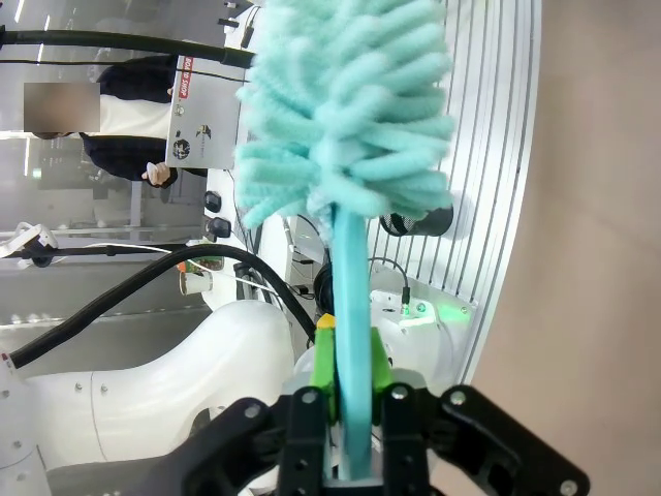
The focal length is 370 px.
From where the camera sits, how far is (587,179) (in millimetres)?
296

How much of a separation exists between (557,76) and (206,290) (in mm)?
1133

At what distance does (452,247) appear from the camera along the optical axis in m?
0.588

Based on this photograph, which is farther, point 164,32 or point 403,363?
point 164,32

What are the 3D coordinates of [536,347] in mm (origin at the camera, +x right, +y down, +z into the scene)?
(221, 99, 349)

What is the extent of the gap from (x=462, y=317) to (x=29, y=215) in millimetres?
2564

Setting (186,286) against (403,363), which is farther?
(186,286)

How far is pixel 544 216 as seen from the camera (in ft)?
1.109

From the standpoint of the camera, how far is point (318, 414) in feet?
0.305

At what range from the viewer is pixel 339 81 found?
94mm

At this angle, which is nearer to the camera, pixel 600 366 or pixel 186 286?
pixel 600 366

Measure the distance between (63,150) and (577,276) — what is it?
264.2 centimetres

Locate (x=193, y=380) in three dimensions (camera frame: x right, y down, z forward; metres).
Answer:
(-0.142, 0.129, 0.352)

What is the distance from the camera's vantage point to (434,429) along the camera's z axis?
0.097 meters

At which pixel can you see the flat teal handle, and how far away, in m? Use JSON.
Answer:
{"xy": [351, 331], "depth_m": 0.107}

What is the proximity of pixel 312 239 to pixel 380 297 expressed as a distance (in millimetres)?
234

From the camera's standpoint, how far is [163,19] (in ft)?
6.475

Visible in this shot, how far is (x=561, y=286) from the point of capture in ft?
1.068
